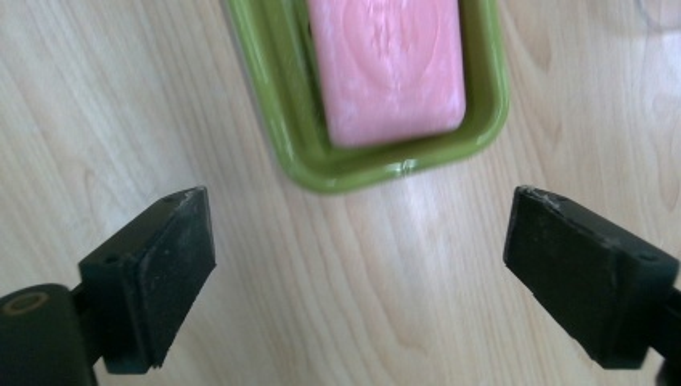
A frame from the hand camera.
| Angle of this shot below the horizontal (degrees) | 77 degrees |
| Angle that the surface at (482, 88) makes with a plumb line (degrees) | 37 degrees |
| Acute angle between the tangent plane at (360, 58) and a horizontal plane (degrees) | 3 degrees |
